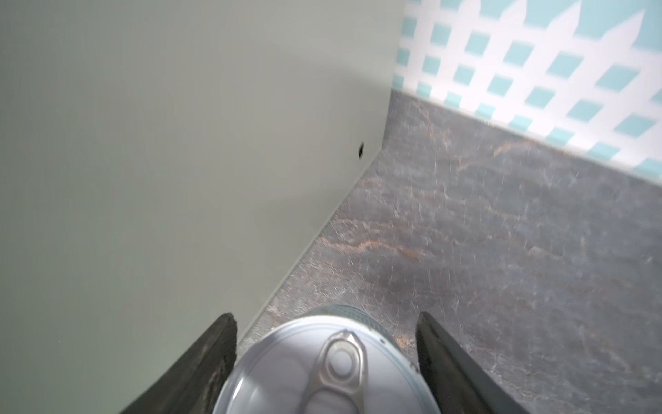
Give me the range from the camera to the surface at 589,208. 32.0 centimeters.
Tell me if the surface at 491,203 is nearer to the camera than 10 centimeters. Nope.
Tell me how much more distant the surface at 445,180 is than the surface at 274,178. 17.4 centimeters.
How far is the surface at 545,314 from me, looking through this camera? 26.4 centimeters.
